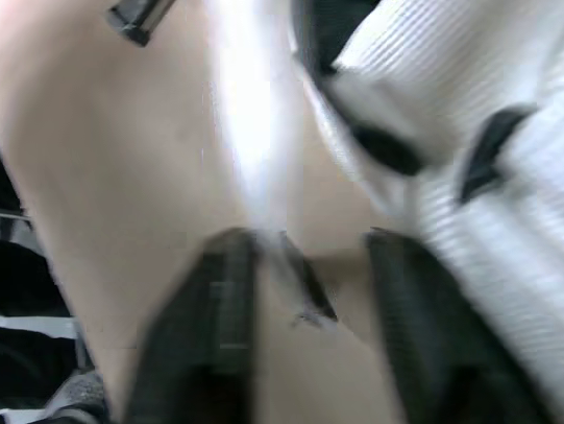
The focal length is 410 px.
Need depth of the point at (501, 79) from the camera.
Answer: roughly 0.071 m
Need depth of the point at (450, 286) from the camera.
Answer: roughly 0.069 m
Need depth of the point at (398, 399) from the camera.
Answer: roughly 0.069 m
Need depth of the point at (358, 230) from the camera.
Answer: roughly 0.100 m
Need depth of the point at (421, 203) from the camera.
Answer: roughly 0.082 m
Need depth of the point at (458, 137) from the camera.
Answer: roughly 0.077 m
